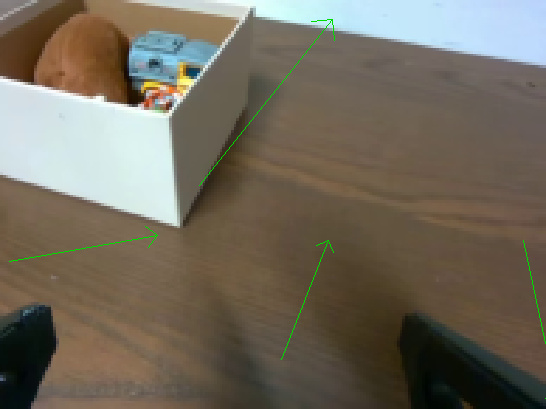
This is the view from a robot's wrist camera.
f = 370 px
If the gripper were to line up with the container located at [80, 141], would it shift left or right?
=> left
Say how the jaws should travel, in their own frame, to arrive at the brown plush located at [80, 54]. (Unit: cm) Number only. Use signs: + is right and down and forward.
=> (-12.4, -5.7, +26.3)
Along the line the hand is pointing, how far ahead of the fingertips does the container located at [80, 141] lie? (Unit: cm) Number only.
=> 16.7
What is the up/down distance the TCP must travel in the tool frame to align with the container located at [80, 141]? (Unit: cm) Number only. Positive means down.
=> -0.7
